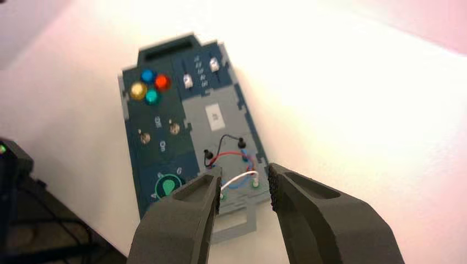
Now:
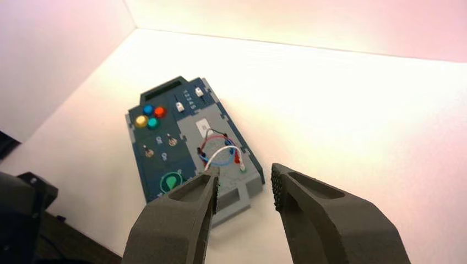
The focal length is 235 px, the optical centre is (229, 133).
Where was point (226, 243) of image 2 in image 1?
[221, 250]
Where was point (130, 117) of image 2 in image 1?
[124, 82]
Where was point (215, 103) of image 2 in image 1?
[232, 84]
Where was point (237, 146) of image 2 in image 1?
[252, 151]
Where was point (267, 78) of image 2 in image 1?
[298, 53]
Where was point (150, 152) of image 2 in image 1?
[146, 136]
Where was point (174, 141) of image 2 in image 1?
[177, 128]
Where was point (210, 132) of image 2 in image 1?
[222, 126]
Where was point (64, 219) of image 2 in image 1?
[45, 185]
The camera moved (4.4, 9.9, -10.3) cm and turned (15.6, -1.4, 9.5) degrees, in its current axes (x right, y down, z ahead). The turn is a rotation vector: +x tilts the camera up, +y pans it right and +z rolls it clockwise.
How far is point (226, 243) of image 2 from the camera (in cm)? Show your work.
Same point in image 1: (221, 250)
Lens distortion: small
Without the rotation = (221, 250) rotated by (-15.6, 1.4, -9.5) degrees = (255, 344)
Shift in y = 344 − 243 = 101 px
Pixels from centre = 344 − 133 = 211 px
Depth = (focal length × move down − pixels from centre × move ahead) / shift = (235 × 9.9 − 211 × (-10.3)) / 101 = (2326.5 − (-2173.3)) / 101 = 4499.8 / 101 = 44.6 cm
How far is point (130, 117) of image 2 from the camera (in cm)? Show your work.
Same point in image 1: (124, 82)
Lens distortion: small
Without the rotation = (124, 82) rotated by (-15.6, 1.4, -9.5) degrees = (130, 164)
Shift in y = 164 − 117 = 47 px
Pixels from centre = 164 − 133 = 31 px
Depth = (focal length × move down − pixels from centre × move ahead) / shift = (235 × 9.9 − 31 × (-10.3)) / 47 = (2326.5 − (-319.3)) / 47 = 2645.8 / 47 = 56.3 cm
